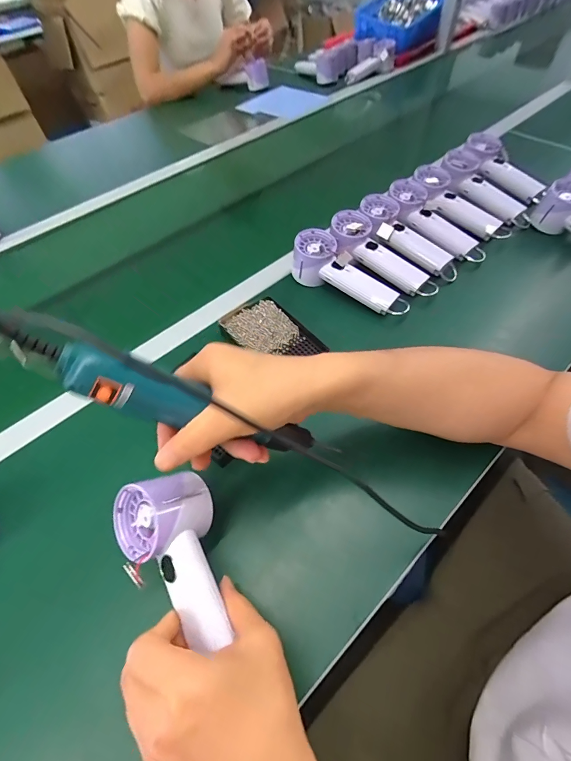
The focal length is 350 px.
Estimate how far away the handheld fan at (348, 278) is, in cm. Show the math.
Edge pixels: (302, 230), (398, 315)
True size ≈ 19.6 cm
Size in the image = √((398 − 302)² + (315 − 230)²) = 128 px
Distance = focal length × true size ÷ size in the image = 350 × 19.6 ÷ 128 = 53.6 cm
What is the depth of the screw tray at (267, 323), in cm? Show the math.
Edge pixels: (219, 322), (328, 351)
True size ≈ 15.8 cm
Size in the image = √((328 − 219)² + (351 − 322)²) = 113 px
Distance = focal length × true size ÷ size in the image = 350 × 15.8 ÷ 113 = 48.9 cm
